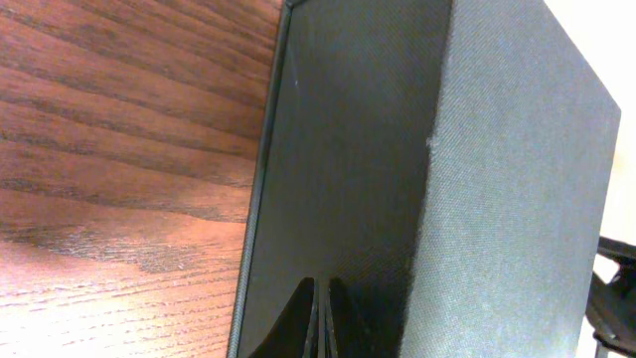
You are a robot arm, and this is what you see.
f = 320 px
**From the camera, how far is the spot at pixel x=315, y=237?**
4.2 inches

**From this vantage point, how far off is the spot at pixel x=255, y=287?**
5.4 inches

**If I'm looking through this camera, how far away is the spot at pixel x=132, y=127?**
4.3 inches

